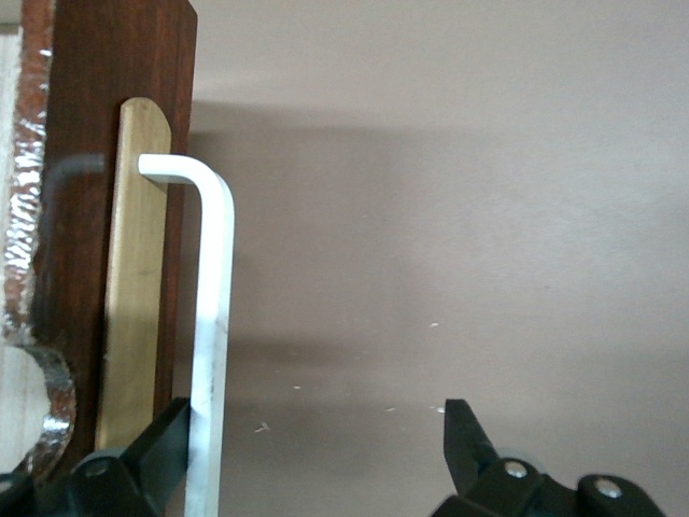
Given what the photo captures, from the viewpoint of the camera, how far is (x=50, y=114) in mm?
119

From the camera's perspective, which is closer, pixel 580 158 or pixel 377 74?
pixel 580 158

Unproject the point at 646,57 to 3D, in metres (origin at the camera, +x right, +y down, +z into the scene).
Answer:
(0.192, -0.132, 0.267)

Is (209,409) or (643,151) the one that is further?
(643,151)

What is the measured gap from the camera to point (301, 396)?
28.4 cm

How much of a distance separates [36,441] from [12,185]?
8.6 centimetres

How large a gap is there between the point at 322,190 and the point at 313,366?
0.121m

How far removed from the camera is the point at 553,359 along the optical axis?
26.3 centimetres

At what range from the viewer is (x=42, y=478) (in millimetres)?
121

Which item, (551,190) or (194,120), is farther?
(194,120)

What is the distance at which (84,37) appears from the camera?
13.0 cm

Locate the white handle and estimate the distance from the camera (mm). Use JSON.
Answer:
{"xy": [212, 323], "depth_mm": 143}

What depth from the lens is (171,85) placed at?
0.577 feet

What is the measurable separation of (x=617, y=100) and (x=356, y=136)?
0.559 ft

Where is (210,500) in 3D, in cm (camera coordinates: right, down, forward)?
(-4.7, 8.1, 14.2)

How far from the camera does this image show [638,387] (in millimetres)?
256

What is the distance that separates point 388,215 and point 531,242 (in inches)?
3.72

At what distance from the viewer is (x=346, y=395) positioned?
28.0 cm
